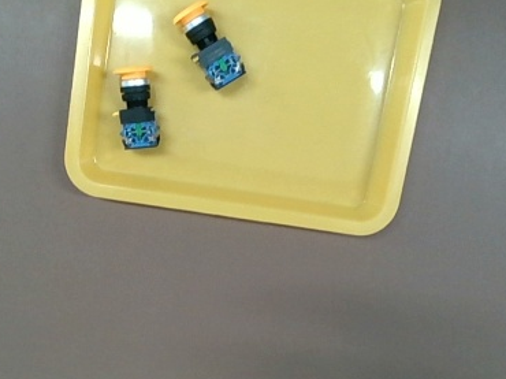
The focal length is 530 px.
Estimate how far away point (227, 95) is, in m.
0.534
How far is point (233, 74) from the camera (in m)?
0.498
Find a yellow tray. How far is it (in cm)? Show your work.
Pixel: (302, 144)
Opposite edges: (77, 48), (419, 104)
Size in the image = sqrt((419 - 77)^2 + (104 - 48)^2) = 347 px
Real size ≈ 33.5 cm
Depth = focal length * real size / size in the image = 530 * 33.5 / 347 = 51.2 cm
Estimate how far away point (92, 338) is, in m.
0.575
